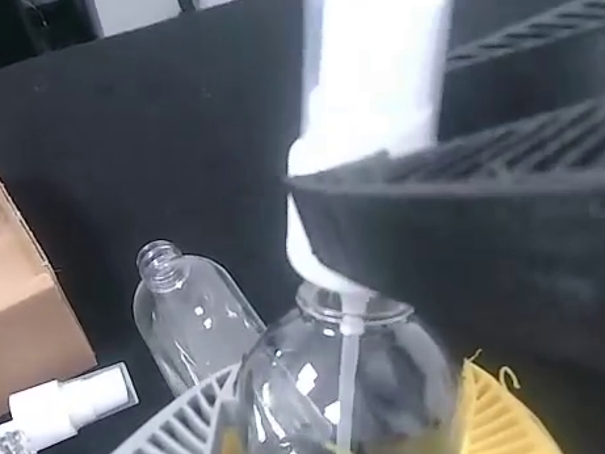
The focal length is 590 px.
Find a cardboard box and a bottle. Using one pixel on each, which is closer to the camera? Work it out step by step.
Cardboard box: pixel (4, 333), depth ≈ 21.7 cm
Bottle: pixel (197, 322), depth ≈ 26.4 cm
Compare the depths: 21.7 < 26.4
Closer to the camera: cardboard box
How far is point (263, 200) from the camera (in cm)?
34.1
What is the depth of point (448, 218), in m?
0.07
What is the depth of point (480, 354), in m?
0.26
